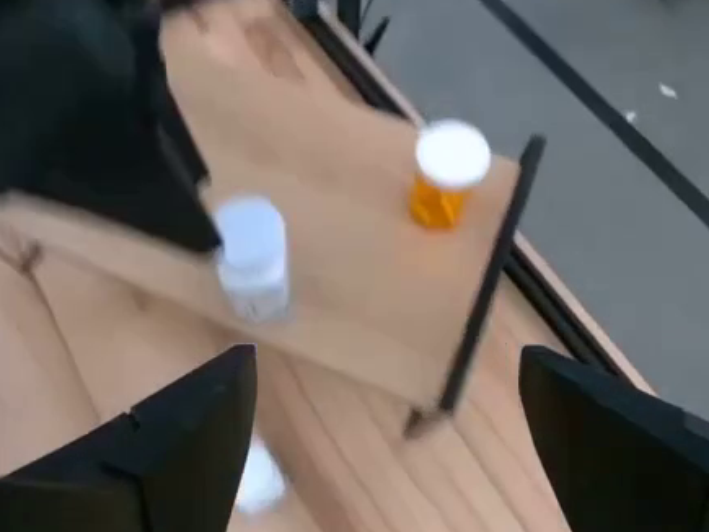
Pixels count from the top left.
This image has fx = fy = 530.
Input: I want to know how far the point at column 598, row 164 is from the camera. Give it in centimetres.
Output: 159.5 cm
Input: How far from the camera would you say the point at column 15, row 392 is (centimetres)?
Output: 46.0 cm
Input: Distance between the point at column 235, row 372 and the point at column 15, row 392 please
Give it in centimetres.
Output: 47.5 cm
Input: Is the point at column 458, row 13 farther from the camera than the point at column 188, row 350, or is it the other way around?
Output: the point at column 458, row 13
Input: Of the point at column 276, row 80 and the point at column 121, row 430, is the latter farther from the camera?
Output: no
